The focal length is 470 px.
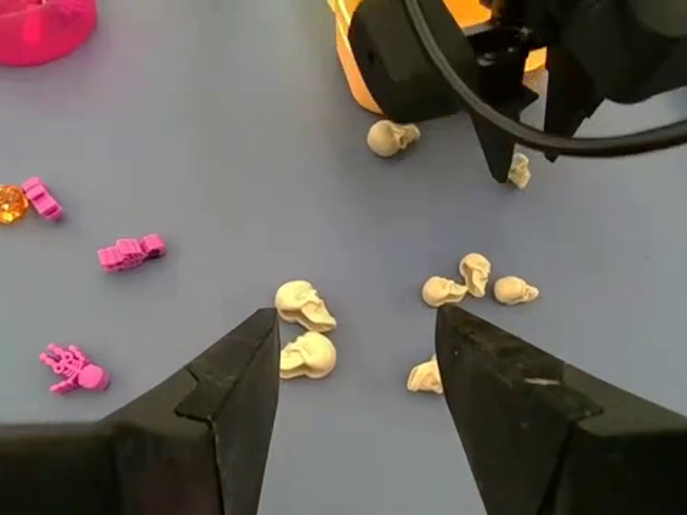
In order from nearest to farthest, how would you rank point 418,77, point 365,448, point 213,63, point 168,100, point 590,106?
point 418,77, point 365,448, point 590,106, point 168,100, point 213,63

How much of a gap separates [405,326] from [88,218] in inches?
7.65

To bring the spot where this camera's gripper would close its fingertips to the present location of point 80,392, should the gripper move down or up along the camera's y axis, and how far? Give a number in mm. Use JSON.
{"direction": "down", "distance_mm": 48}

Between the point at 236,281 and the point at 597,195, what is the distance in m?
0.24

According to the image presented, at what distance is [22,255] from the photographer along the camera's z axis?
248 millimetres

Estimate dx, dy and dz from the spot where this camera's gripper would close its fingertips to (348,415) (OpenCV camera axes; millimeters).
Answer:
(-1, 59, 118)

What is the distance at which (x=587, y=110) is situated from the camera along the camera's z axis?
10.26 inches

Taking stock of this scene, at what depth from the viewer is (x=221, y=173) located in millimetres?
289

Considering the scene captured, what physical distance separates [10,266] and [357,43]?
0.726ft

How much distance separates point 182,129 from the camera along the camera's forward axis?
304 millimetres

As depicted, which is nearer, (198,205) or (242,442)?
(242,442)

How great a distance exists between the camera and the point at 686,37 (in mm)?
164

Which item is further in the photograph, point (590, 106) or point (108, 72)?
point (108, 72)

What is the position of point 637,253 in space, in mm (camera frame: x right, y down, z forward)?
(178, -2, 293)

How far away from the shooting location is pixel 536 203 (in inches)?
11.95

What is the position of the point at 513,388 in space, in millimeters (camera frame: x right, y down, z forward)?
(26, 20, 74)

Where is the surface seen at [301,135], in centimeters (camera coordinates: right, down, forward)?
(-2.9, -8.3, 31.2)

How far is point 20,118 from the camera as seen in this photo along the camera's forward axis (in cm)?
29.6

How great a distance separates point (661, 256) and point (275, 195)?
9.40 inches

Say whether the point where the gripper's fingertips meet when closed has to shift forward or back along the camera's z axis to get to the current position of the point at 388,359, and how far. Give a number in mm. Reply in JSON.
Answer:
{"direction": "forward", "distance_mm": 134}

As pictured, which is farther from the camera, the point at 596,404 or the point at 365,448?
the point at 365,448

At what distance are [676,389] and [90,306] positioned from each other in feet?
1.02

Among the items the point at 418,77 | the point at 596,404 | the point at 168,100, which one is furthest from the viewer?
the point at 168,100

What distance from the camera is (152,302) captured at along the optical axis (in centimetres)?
24.3

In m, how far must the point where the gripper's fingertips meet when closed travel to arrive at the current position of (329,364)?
0.12

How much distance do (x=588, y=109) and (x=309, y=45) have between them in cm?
20.6

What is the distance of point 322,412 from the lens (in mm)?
226
